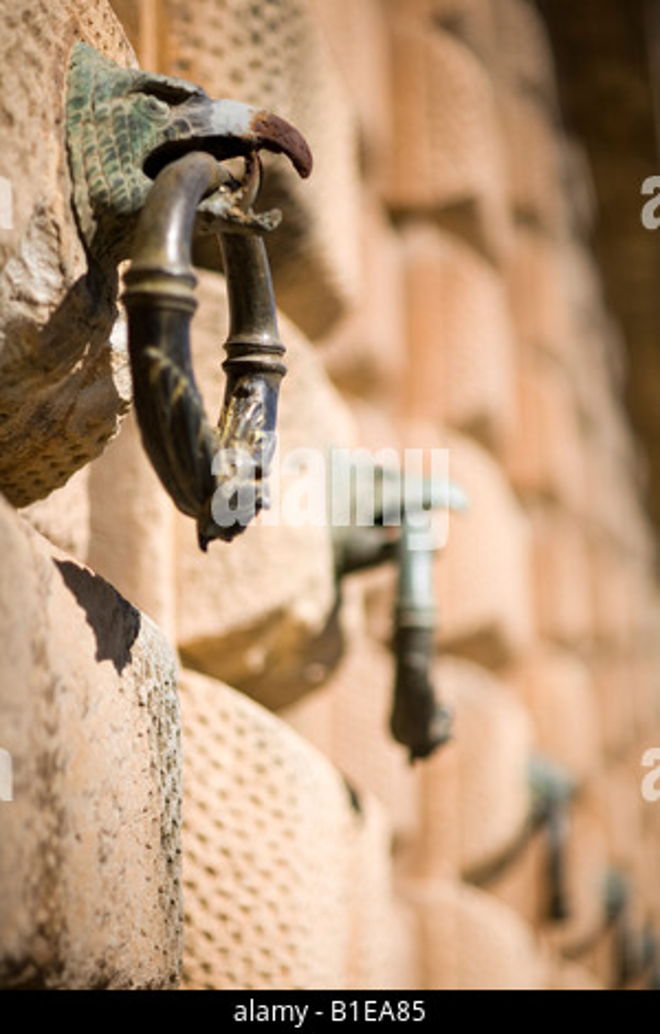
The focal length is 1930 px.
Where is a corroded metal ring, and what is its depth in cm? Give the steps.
Pixel: (168, 359)
Edge pixels: (181, 161), (225, 540)
Size in the image = √((225 − 181)² + (540 − 161)²) = 382 px
True size ≈ 24.7 cm
Depth = focal length × true size / size in the image = 1930 × 24.7 / 382 = 124.8 cm
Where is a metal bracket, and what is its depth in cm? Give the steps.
Pixel: (412, 592)
Edge pixels: (386, 467), (425, 755)
Size in the image = √((425 − 386)² + (755 − 467)²) = 291 px
True size ≈ 28.3 cm
Depth = focal length × true size / size in the image = 1930 × 28.3 / 291 = 187.7 cm
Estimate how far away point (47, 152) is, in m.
1.260
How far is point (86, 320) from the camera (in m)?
1.301
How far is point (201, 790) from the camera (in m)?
1.637
